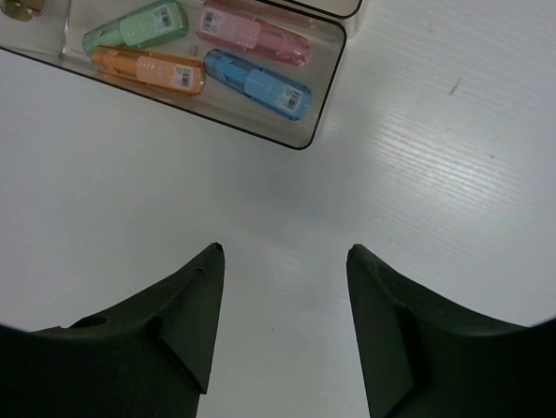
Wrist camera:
Q1. How long is a straight line from the fingertips to the orange-ended pen?
A1. The gap from the gripper tips to the orange-ended pen is around 189mm.

